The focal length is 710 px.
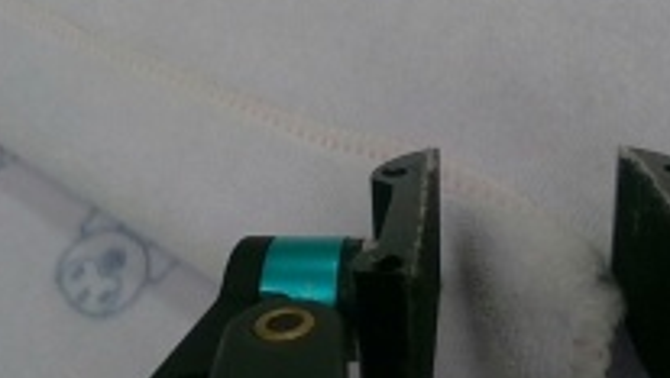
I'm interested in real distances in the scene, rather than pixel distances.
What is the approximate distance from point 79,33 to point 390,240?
130mm

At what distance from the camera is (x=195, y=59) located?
166mm

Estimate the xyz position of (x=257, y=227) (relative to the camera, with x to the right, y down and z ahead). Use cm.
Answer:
(-1.2, 0.6, 11.7)

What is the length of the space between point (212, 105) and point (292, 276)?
7.0 cm

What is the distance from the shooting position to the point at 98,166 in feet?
0.48

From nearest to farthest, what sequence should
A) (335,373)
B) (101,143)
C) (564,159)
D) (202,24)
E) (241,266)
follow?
(335,373), (241,266), (564,159), (101,143), (202,24)

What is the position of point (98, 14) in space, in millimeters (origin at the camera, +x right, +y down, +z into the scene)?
(-57, -43, 185)

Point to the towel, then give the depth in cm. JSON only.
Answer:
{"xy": [14, 8], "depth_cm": 19.2}

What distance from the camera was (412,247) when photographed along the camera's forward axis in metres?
0.08

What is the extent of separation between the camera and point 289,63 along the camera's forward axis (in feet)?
0.51

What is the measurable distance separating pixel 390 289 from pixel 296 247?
18 mm

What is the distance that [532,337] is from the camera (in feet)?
0.29

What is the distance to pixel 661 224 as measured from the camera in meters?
0.08

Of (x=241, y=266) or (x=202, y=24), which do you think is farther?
(x=202, y=24)

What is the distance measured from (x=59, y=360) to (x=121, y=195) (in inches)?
1.30

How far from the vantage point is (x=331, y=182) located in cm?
11.8

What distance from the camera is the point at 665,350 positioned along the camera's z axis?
0.246 ft

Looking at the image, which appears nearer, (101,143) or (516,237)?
(516,237)
